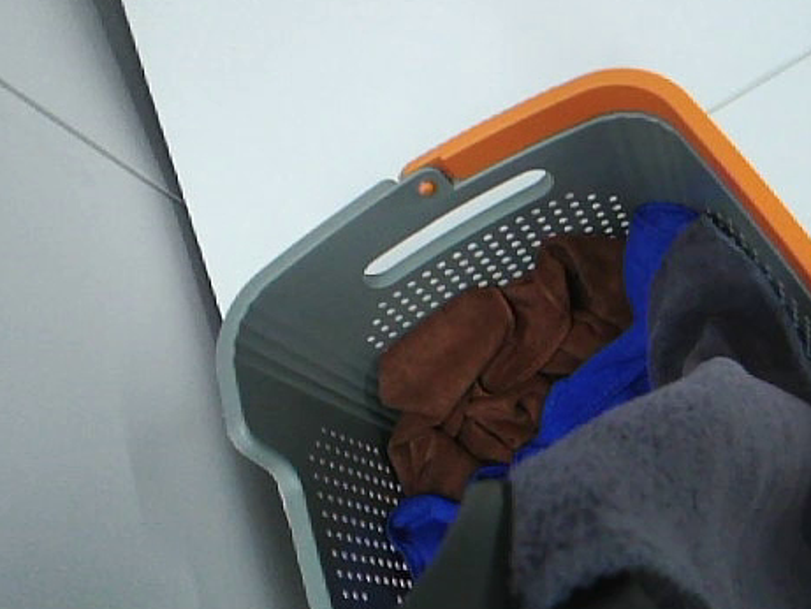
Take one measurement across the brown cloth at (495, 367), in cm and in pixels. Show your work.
Actual size ~ 17.6 cm
Opposite edges: (389, 447), (622, 273)
Apparent size = sqrt((622 - 389)**2 + (447 - 273)**2) = 291 px
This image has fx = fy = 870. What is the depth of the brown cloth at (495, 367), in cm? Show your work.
Depth = focal length * actual size / apparent size = 870 * 17.6 / 291 = 52.6 cm
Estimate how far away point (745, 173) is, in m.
0.365
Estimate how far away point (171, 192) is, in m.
0.748
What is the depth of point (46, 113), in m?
0.629
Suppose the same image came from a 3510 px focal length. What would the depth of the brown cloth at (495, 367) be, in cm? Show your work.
Depth = focal length * actual size / apparent size = 3510 * 17.6 / 291 = 212.3 cm
